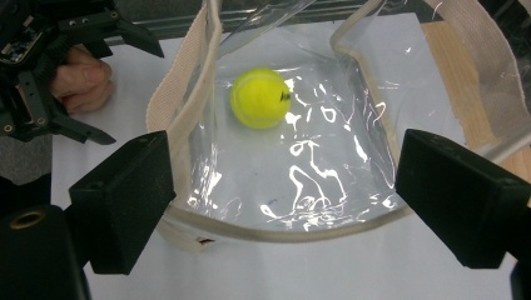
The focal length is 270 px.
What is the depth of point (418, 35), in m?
0.381
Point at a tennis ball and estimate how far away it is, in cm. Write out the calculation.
Pixel: (261, 98)
Endpoints: (259, 68), (259, 129)
Size in the image = 129 - 68 = 61 px
Actual size ≈ 6.7 cm
Distance = focal length * actual size / size in the image = 270 * 6.7 / 61 = 29.7 cm
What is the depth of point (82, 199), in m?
0.062
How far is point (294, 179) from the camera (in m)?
0.320
